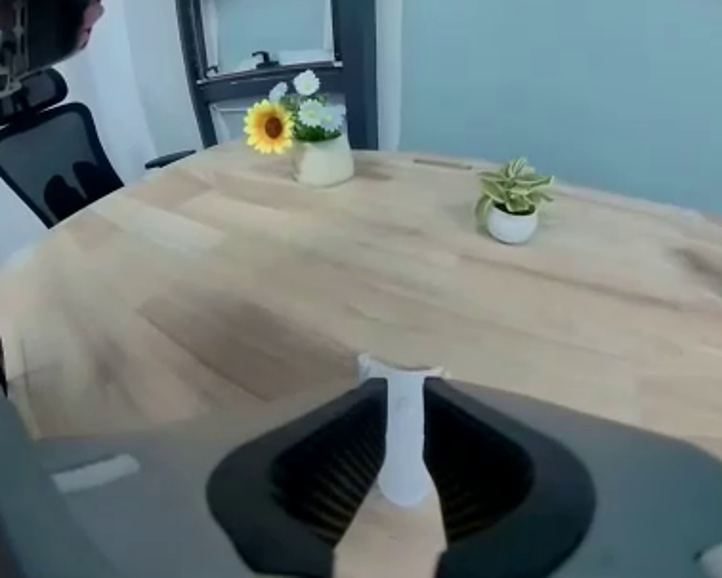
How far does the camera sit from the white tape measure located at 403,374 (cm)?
It's roughly 21.2 cm from the lens.
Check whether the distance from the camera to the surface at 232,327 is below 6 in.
No.
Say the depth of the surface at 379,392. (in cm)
11.0 cm, roughly.
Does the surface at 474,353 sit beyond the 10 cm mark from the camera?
Yes.
